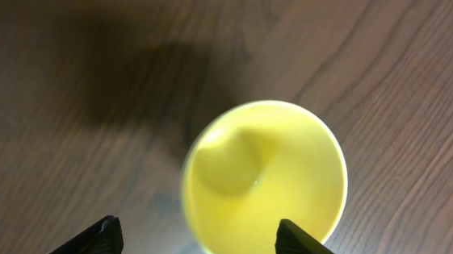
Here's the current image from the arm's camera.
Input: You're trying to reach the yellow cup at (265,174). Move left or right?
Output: right
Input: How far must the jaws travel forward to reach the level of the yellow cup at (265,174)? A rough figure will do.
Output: around 9cm
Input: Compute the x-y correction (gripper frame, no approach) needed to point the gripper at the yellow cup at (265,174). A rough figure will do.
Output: right: 5cm; down: 3cm
